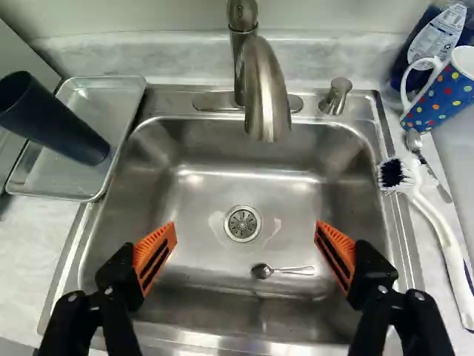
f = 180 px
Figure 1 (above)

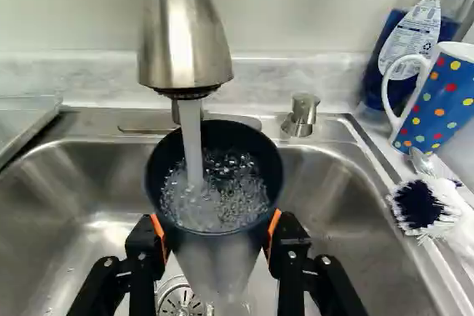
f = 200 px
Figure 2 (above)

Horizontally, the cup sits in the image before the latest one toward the left.
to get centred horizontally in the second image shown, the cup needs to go left.
